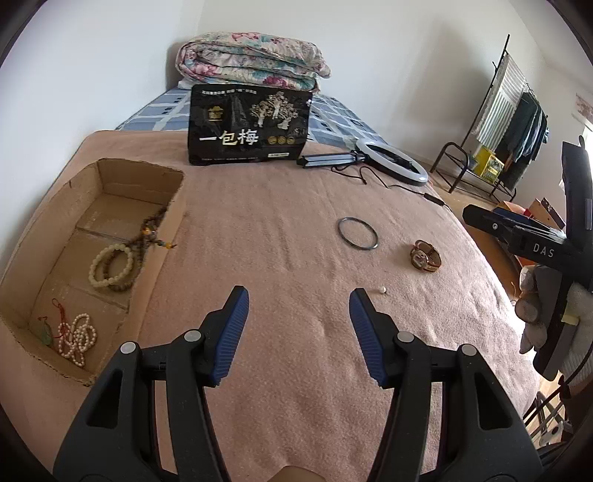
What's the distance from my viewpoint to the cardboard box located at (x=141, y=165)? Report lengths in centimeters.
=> 24.2 cm.
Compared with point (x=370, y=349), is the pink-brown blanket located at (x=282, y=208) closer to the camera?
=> No.
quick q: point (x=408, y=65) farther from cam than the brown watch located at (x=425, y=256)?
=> Yes.
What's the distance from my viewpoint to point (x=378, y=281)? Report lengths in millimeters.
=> 292 mm.
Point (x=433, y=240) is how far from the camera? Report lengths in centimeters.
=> 40.3 cm.
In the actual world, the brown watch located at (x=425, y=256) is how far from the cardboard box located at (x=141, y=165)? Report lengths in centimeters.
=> 43.8 cm.
